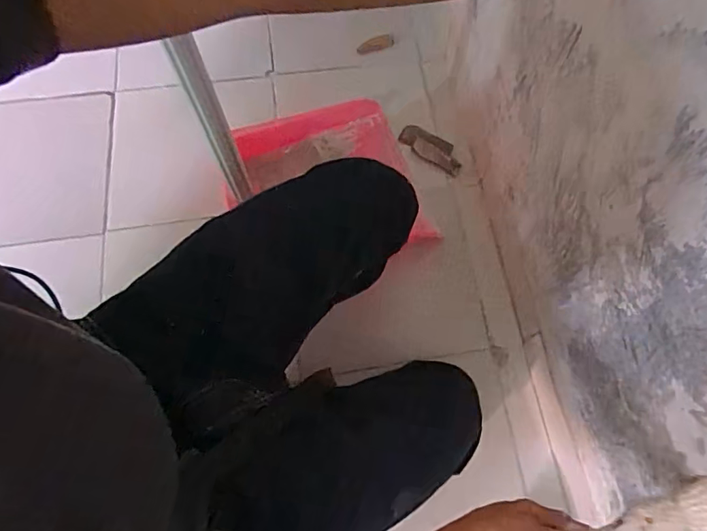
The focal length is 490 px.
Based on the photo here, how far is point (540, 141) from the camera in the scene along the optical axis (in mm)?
582

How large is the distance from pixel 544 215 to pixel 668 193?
0.780ft

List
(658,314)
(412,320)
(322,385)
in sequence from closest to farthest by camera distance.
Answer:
(658,314) → (322,385) → (412,320)

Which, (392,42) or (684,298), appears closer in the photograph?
(684,298)

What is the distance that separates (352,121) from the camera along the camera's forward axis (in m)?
0.897

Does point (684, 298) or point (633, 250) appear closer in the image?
point (684, 298)

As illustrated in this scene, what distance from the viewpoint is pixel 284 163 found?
926mm

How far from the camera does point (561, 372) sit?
65.4 centimetres

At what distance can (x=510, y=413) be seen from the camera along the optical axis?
29.67 inches

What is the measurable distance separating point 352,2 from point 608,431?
1.790ft

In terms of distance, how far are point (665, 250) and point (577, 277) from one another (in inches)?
6.48

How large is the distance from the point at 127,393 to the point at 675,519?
1.484ft

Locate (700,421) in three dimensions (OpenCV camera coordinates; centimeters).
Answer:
(28.9, 13.0, 39.0)

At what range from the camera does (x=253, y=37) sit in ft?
3.063

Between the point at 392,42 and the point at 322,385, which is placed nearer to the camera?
the point at 322,385

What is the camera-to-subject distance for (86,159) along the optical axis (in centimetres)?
94.9

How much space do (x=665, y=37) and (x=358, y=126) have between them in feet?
1.986

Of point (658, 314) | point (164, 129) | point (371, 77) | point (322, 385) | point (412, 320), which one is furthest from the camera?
point (371, 77)

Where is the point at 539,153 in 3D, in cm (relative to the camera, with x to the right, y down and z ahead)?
(23.4, -14.1, 58.8)

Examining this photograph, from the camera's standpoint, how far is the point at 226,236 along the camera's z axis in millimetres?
567

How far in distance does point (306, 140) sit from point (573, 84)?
0.529m

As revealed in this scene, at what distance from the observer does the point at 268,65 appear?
98.3cm

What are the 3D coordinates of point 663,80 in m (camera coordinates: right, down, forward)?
(0.248, -0.148, 0.362)
